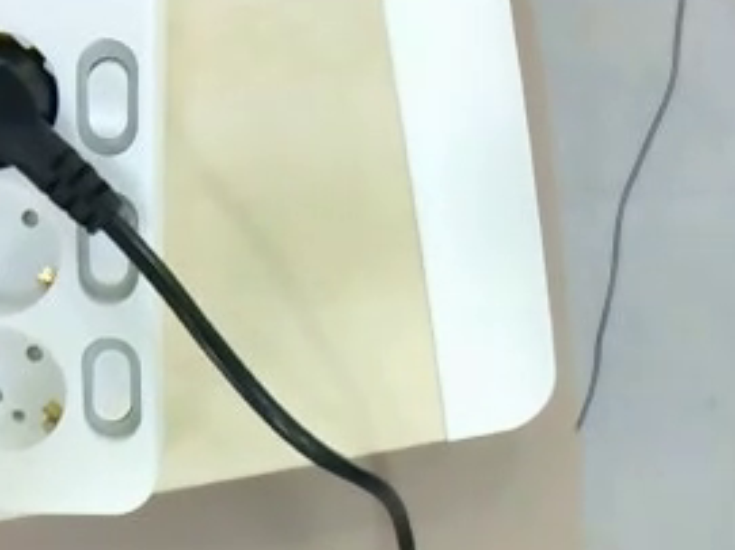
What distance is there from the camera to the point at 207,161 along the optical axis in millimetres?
307

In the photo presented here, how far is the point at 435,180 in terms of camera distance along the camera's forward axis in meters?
0.318

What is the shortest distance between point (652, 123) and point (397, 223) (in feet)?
3.568

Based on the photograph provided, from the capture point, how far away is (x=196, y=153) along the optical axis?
306 millimetres

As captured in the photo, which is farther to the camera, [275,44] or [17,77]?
[275,44]

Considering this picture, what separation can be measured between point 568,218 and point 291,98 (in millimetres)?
1068

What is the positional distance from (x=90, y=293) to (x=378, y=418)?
0.110 m

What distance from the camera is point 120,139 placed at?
10.44 inches

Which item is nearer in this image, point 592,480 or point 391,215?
point 391,215

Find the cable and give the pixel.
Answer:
(321, 459)

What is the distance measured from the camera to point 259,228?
1.029 feet

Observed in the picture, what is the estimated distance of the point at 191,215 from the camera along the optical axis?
30.9 cm

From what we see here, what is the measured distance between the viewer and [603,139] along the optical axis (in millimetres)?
1316

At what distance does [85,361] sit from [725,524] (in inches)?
54.78

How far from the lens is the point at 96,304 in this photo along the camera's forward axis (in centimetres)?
27.3

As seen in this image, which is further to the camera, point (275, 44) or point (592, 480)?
point (592, 480)

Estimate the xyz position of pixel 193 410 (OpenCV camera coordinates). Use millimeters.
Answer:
(-51, 39, 283)

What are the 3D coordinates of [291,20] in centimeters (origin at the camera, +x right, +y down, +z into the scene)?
(-2.3, -8.1, 30.4)
